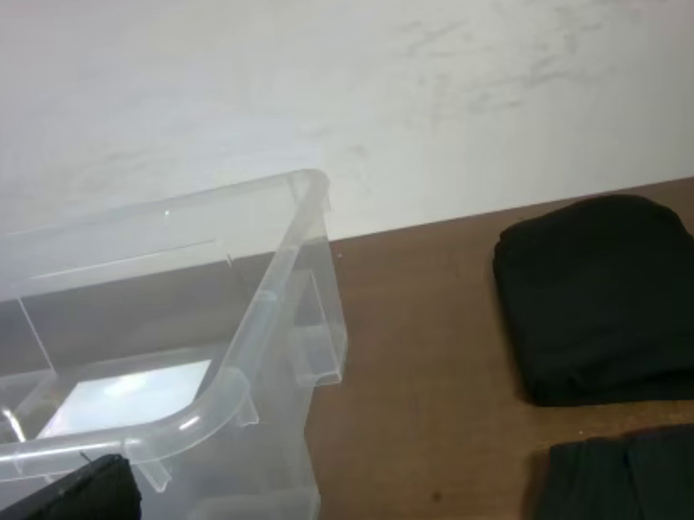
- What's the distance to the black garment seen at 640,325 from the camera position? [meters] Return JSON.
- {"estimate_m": 0.341}
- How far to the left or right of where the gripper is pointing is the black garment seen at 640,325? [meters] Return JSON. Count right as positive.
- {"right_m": 0.150}
